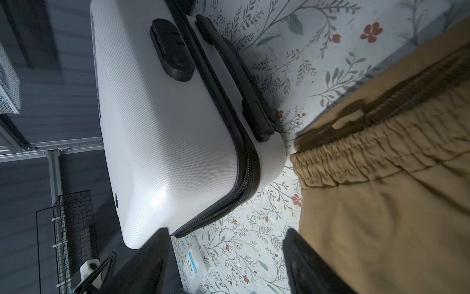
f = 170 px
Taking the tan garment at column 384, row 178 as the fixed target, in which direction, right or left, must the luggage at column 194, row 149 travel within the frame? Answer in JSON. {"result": "right"}
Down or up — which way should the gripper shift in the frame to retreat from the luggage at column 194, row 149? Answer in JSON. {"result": "down"}
